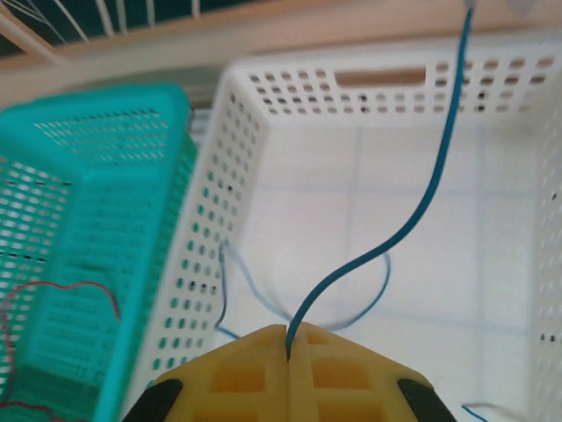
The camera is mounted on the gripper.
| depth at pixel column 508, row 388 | 223 mm |
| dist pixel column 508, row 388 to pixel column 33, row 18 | 485 mm |
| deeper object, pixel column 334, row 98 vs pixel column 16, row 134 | pixel column 16, row 134 |
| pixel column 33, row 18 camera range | 316 mm |
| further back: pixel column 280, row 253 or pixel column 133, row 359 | pixel column 280, row 253 |
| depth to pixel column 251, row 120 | 332 mm |
